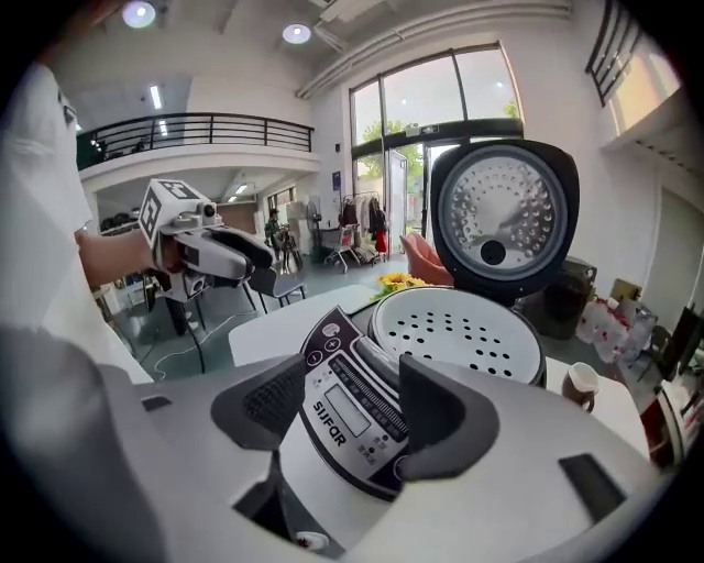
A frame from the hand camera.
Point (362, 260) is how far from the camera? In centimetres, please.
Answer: approximately 360.5cm
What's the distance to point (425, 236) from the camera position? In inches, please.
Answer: approximately 120.1in
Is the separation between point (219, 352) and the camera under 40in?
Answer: no
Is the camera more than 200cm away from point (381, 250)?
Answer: yes
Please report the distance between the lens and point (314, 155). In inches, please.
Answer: approximately 151.4in
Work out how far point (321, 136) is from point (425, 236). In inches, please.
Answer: approximately 148.0in
